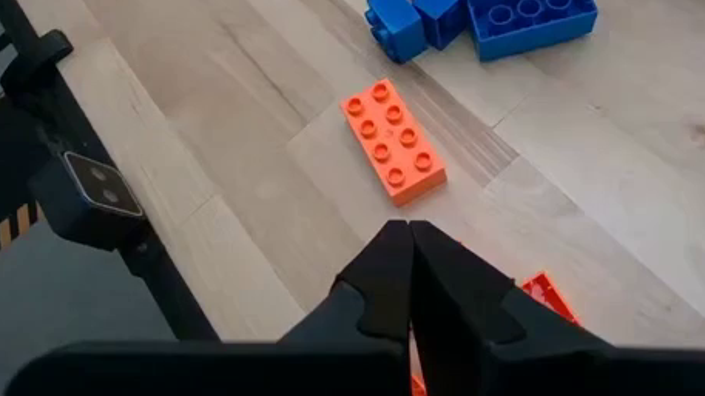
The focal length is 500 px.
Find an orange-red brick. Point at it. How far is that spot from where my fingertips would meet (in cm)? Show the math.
Where the fingertips would meet: at (414, 235), depth ≈ 10.9 cm
Orange-red brick: at (394, 140), depth ≈ 26.5 cm
Ahead = object depth − fingertip depth = 26.5 − 10.9 = 15.6 cm
Right of the fingertips ≈ 0.4 cm
Down from the fingertips ≈ -2.3 cm
Distance = √(ahead² + right² + down²) = √(15.6² + 0.4² + (-2.3)²) = 15.8 cm
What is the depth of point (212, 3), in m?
0.359
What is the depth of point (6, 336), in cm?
122.3
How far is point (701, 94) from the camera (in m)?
0.258
